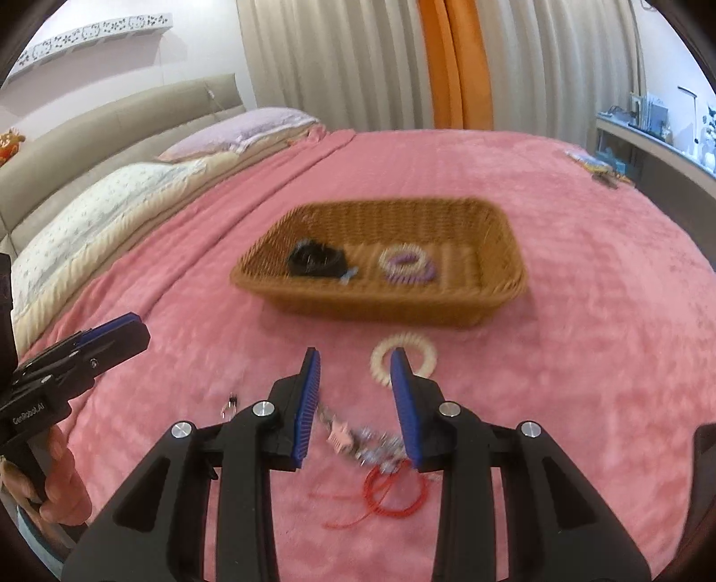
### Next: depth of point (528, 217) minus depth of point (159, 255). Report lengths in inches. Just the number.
-3.7

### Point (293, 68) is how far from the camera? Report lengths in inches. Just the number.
61.1

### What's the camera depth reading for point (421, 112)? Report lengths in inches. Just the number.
62.1

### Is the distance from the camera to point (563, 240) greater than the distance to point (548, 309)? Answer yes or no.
yes

